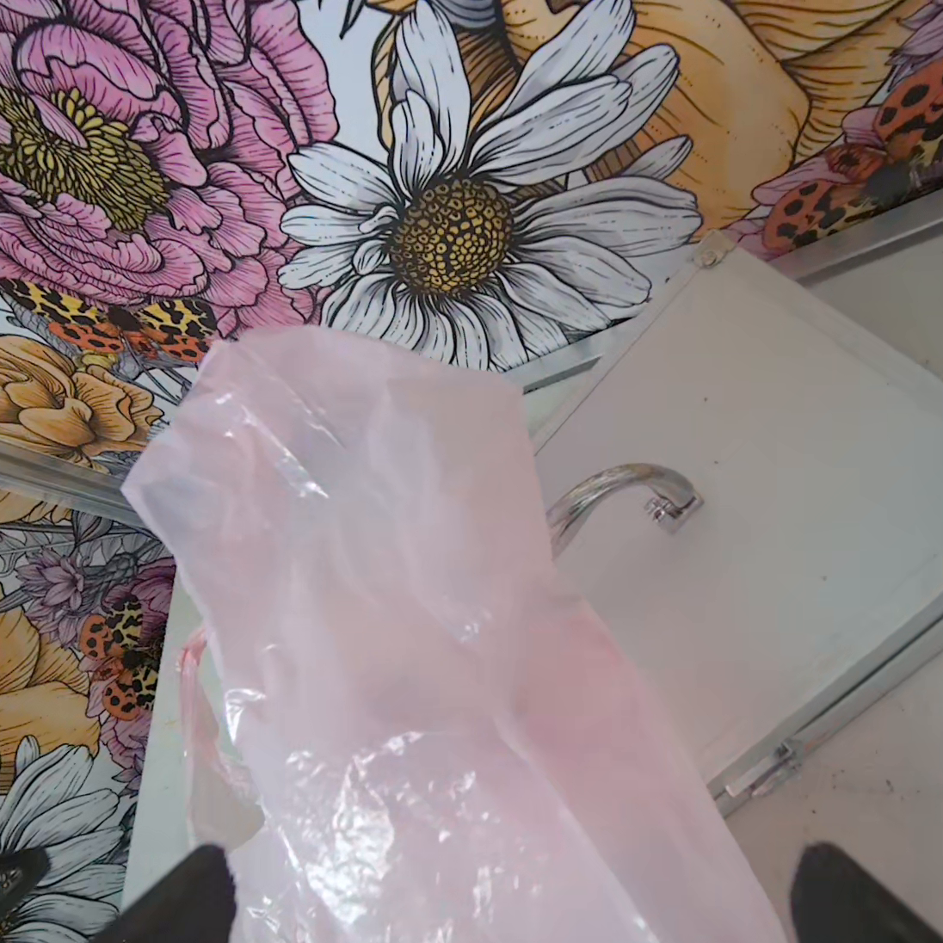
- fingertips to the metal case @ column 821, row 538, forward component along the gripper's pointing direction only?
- 0.112 meters
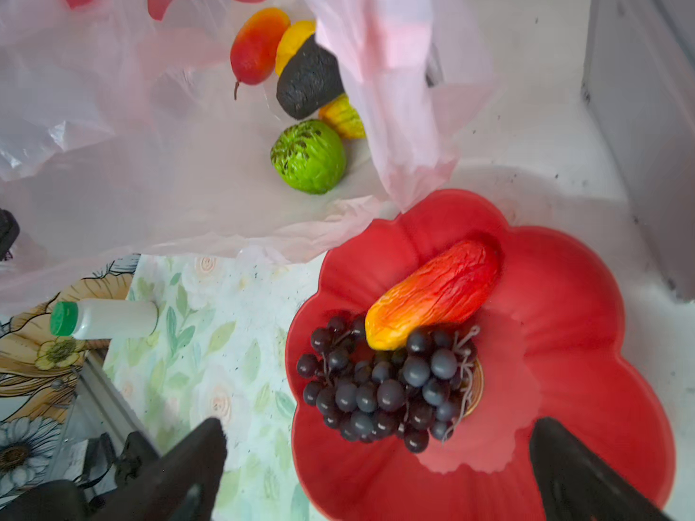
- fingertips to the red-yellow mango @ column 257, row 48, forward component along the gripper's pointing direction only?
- 0.337 meters
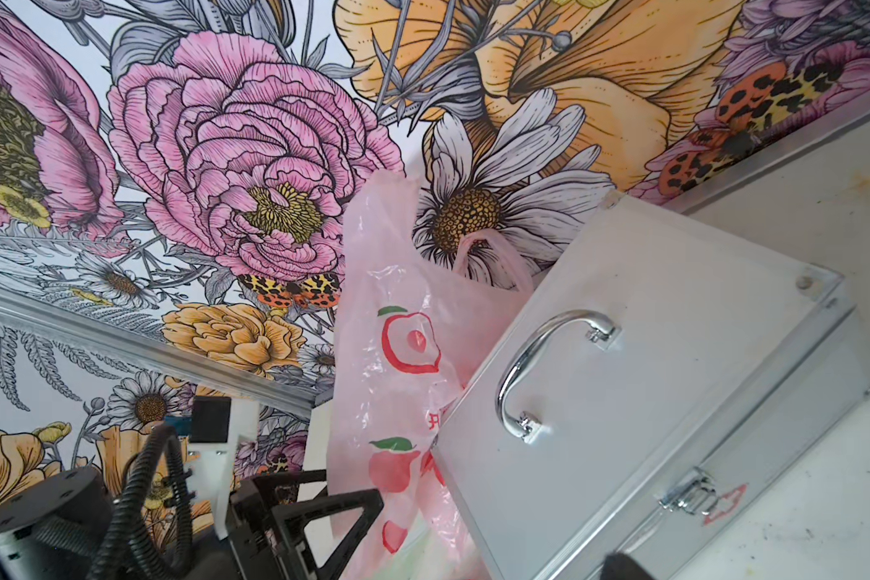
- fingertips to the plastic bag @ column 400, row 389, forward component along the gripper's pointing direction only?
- 0.252 meters
